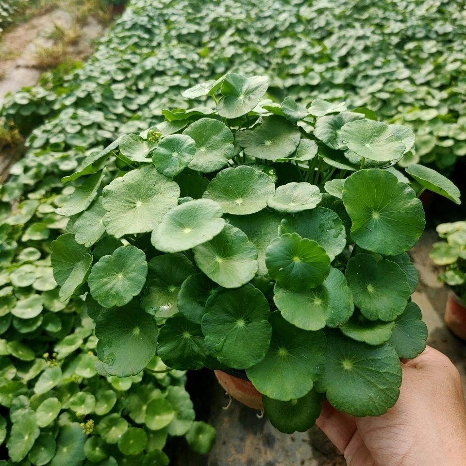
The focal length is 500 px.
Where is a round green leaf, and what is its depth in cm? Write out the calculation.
Location: (289, 361)
Endpoints: (270, 397), (305, 331)
Apparent size = √((305 - 270)² + (397 - 331)²) = 75 px
Real size ≈ 4.7 cm
Depth = focal length × real size / apparent size = 500 × 4.7 / 75 = 31.3 cm
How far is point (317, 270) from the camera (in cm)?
30.5
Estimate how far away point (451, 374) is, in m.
0.385
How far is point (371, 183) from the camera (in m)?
0.331
